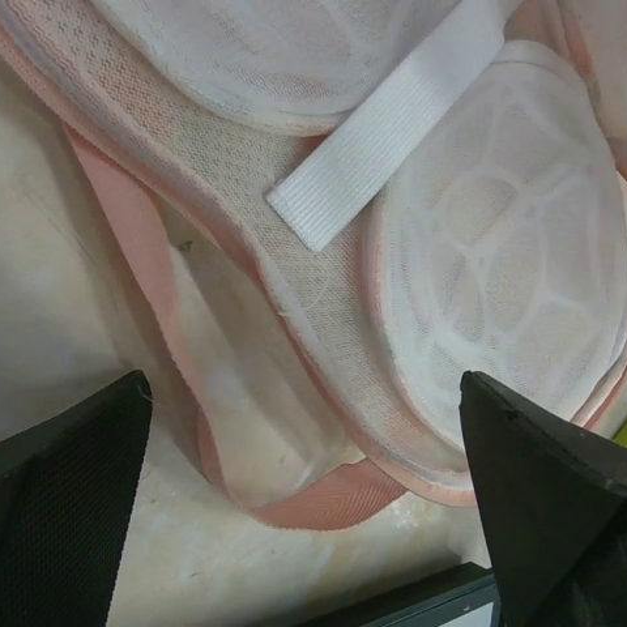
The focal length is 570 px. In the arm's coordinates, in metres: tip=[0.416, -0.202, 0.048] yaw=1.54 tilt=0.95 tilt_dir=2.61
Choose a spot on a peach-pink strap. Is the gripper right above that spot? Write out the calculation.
Peach-pink strap: pixel (352, 493)
Spot straight below the gripper: (250, 369)
Offset right in the picture ~ 0.030 m
Offset up in the picture ~ -0.041 m
Picture right, in the arm's axes = (cos(yaw), sin(yaw)) = (cos(1.54), sin(1.54)) = (0.031, 1.000)
Picture up, in the arm's axes = (-sin(yaw), cos(yaw)) = (-1.000, 0.031)
Move = offset right * picture right + offset up * picture up = 0.030 * (0.031, 1.000) + (-0.041) * (-1.000, 0.031) = (0.042, 0.029) m
Goal = tip + move = (0.416, -0.202) + (0.042, 0.029) = (0.458, -0.173) m
Length of the move = sqrt(0.042**2 + 0.029**2) = 0.051 m
Lined up (within 0.02 m)? 0.051 >= 0.02, so no
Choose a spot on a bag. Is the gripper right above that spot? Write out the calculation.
Bag: pixel (470, 277)
Spot straight below the gripper: (250, 369)
Offset right in the picture ~ 0.080 m
Offset up in the picture ~ 0.028 m
Picture right, in the arm's axes = (cos(yaw), sin(yaw)) = (cos(1.54), sin(1.54)) = (0.031, 1.000)
Picture up, in the arm's axes = (-sin(yaw), cos(yaw)) = (-1.000, 0.031)
Move = offset right * picture right + offset up * picture up = 0.080 * (0.031, 1.000) + 0.028 * (-1.000, 0.031) = (-0.026, 0.081) m
Goal = tip + move = (0.416, -0.202) + (-0.026, 0.081) = (0.390, -0.121) m
Length of the move = sqrt((-0.026)**2 + 0.081**2) = 0.085 m
Lined up (within 0.02 m)? 0.085 >= 0.02, so no
